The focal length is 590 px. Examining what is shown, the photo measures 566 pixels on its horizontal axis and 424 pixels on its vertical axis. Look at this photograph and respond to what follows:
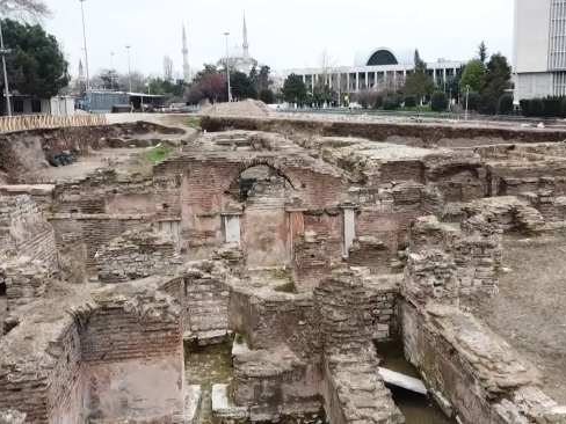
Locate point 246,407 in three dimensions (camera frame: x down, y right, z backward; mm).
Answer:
(2113, -392, -6376)

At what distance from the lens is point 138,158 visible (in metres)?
25.0

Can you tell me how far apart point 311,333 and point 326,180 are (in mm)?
7399

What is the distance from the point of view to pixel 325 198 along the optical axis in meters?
13.8

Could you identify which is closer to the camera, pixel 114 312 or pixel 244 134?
pixel 114 312

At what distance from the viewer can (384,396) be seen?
5603mm

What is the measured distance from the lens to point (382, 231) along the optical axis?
13.1m

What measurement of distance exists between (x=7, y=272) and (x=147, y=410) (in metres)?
2.22

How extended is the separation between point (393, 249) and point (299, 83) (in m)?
51.4

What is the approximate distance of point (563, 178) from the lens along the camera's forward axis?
13.8m

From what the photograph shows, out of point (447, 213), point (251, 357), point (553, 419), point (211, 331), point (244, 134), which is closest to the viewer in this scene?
point (553, 419)

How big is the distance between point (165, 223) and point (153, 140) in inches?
929

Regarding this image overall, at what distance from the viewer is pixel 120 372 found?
5.97 metres

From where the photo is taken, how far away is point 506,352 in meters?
5.35

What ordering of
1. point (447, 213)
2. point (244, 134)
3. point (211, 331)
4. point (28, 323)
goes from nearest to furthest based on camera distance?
1. point (28, 323)
2. point (211, 331)
3. point (447, 213)
4. point (244, 134)

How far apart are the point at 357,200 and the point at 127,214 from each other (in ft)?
16.0

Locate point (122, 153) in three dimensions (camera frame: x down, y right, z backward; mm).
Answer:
(-3283, -8971, -33460)

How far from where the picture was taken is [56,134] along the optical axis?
30.8 metres

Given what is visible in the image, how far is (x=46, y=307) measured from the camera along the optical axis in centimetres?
599

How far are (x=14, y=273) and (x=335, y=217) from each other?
7.41m

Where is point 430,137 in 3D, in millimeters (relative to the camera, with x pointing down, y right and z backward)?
(-3999, 7900, -30900)

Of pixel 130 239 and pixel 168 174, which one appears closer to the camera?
pixel 130 239
